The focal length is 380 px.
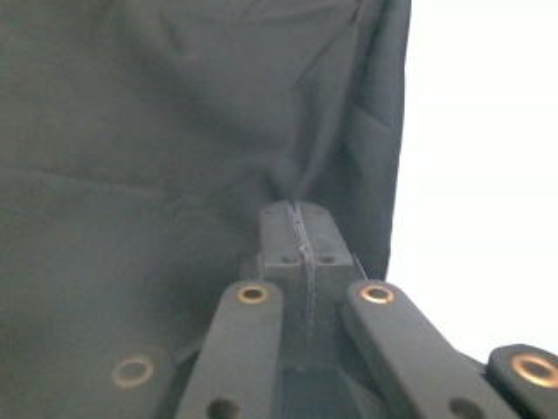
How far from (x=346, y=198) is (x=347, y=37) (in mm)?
80

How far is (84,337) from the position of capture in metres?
0.146

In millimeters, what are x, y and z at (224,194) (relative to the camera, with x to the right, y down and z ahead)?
(-25, -7, 170)

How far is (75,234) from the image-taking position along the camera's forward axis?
16.1 centimetres

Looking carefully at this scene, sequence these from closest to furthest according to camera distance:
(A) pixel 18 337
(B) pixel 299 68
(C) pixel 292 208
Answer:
(C) pixel 292 208
(A) pixel 18 337
(B) pixel 299 68

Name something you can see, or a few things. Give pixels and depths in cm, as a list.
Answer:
- black cloth (105, 131): 17.5 cm

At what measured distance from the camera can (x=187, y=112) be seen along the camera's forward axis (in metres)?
0.177

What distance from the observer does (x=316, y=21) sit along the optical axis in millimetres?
192

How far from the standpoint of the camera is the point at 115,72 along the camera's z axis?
0.594 feet

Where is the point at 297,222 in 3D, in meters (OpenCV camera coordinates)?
(0.005, 0.003, 0.100)

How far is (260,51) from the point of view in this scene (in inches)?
7.26

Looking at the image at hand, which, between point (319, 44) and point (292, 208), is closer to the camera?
point (292, 208)

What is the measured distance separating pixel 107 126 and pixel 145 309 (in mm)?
88

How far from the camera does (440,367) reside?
5.4 cm

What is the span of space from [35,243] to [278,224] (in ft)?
0.401

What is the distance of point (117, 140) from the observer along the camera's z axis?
17.4 centimetres

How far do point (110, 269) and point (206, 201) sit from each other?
5.0cm

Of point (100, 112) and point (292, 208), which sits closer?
point (292, 208)
